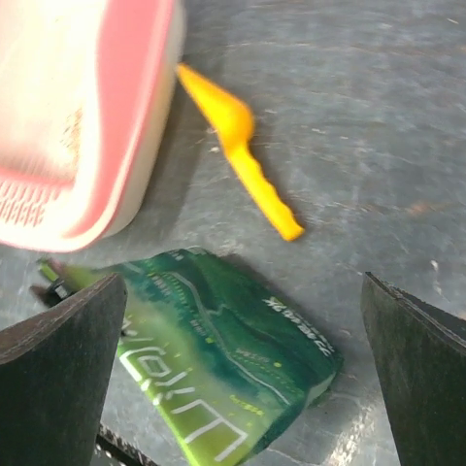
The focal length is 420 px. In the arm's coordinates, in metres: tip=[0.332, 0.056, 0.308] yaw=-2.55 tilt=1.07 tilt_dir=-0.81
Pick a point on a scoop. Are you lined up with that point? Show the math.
Scoop: at (227, 114)
Spot straight below the gripper: (330, 295)
Gap right in the picture ≈ -0.090 m
Gap up in the picture ≈ 0.185 m
Picture right, in the arm's axes = (cos(yaw), sin(yaw)) = (cos(-2.55), sin(-2.55)) = (-0.830, -0.558)
Picture up, in the arm's axes = (-sin(yaw), cos(yaw)) = (0.558, -0.830)
Move = gap right * picture right + gap up * picture up = -0.090 * (-0.830, -0.558) + 0.185 * (0.558, -0.830) = (0.178, -0.103) m
New position = tip + move = (0.332, 0.056) + (0.178, -0.103) = (0.510, -0.047) m
Distance to move = sqrt(0.178^2 + (-0.103)^2) = 0.206 m
Lined up (within 0.02 m)? 0.206 >= 0.02, so no
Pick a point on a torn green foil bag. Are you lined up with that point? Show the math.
Torn green foil bag: at (230, 363)
Spot straight below the gripper: (330, 295)
Gap right in the picture ≈ -0.059 m
Gap up in the picture ≈ -0.050 m
Picture right, in the arm's axes = (cos(yaw), sin(yaw)) = (cos(-2.55), sin(-2.55)) = (-0.830, -0.558)
Picture up, in the arm's axes = (-sin(yaw), cos(yaw)) = (0.558, -0.830)
Move = gap right * picture right + gap up * picture up = -0.059 * (-0.830, -0.558) + (-0.050) * (0.558, -0.830) = (0.021, 0.074) m
New position = tip + move = (0.332, 0.056) + (0.021, 0.074) = (0.353, 0.130) m
Distance to move = sqrt(0.021^2 + 0.074^2) = 0.077 m
Lined up (within 0.02 m)? 0.077 >= 0.02, so no
